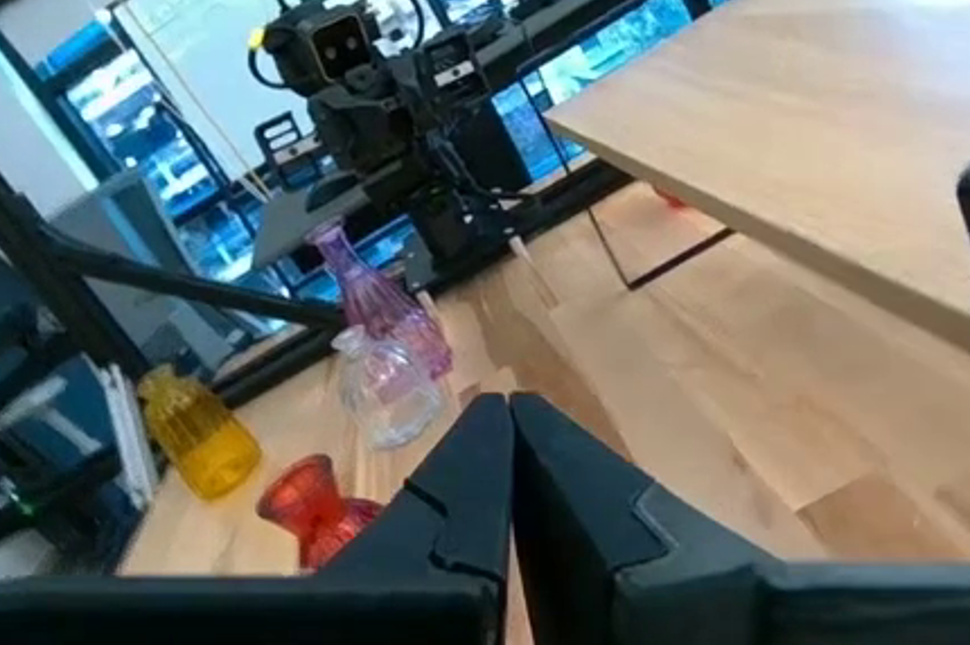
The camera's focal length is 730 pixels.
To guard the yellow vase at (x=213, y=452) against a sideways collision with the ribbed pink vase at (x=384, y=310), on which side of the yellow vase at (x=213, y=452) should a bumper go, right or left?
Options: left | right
right
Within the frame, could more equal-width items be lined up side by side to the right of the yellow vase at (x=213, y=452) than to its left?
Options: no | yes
yes
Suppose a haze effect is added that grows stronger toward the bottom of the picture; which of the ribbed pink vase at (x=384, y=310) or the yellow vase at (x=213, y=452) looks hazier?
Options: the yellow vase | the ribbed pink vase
the yellow vase
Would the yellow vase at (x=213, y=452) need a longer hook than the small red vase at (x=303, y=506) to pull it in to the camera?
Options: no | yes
yes
